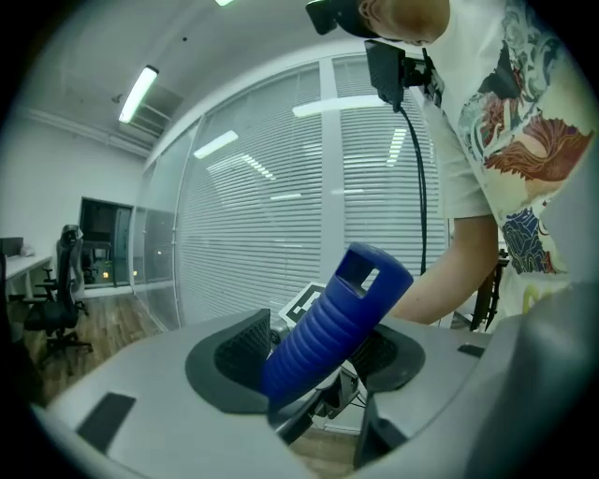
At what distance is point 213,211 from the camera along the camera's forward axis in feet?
2.87

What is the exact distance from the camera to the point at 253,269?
73.0 cm

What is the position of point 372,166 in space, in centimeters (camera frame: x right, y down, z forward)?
(30.9, -32.0, 55.3)

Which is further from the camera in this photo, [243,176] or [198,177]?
[198,177]

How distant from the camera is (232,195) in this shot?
82.2 cm

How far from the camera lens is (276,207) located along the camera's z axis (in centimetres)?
70.4

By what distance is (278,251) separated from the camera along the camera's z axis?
0.69 meters

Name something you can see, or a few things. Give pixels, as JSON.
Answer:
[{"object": "blue grip", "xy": [328, 314]}]

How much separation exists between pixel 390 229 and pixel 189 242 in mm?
1361

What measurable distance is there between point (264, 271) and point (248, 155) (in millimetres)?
734

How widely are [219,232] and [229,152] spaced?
0.59 m

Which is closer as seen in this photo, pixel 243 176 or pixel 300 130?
pixel 300 130

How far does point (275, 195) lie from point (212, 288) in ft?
2.46

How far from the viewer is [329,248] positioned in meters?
0.60

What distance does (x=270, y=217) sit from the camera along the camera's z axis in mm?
714

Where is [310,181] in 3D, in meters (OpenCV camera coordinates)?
(0.033, -0.279, 0.653)

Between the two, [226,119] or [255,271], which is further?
[226,119]

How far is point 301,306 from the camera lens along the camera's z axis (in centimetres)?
17.0
